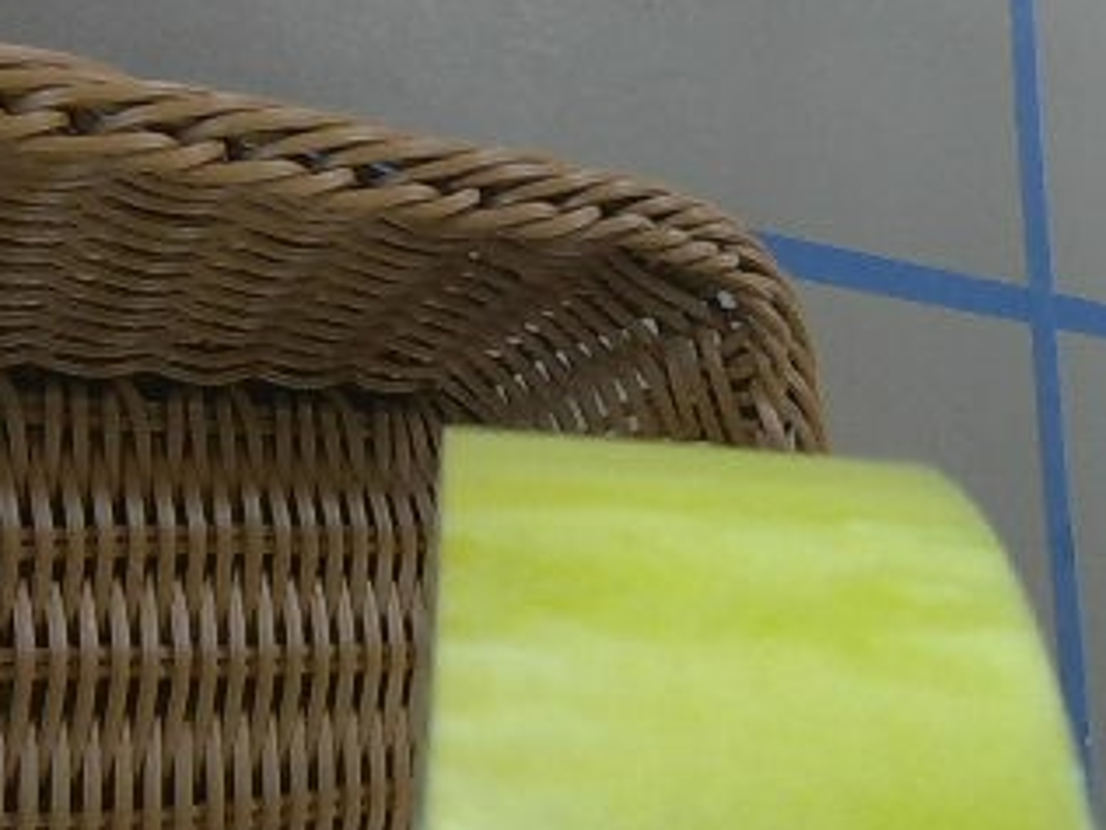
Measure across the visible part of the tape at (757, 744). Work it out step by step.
Actual size ≈ 4.9 cm
Edge pixels: (432, 745), (1072, 745)
Size in the image = 1072 − 432 = 640 px
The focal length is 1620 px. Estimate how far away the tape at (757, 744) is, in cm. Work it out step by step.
Depth = focal length × actual size ÷ size in the image = 1620 × 4.9 ÷ 640 = 12.4 cm
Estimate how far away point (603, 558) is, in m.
0.13
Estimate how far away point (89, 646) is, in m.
0.27
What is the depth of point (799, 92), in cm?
40.9
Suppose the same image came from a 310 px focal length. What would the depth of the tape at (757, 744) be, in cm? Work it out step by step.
Depth = focal length × actual size ÷ size in the image = 310 × 4.9 ÷ 640 = 2.4 cm
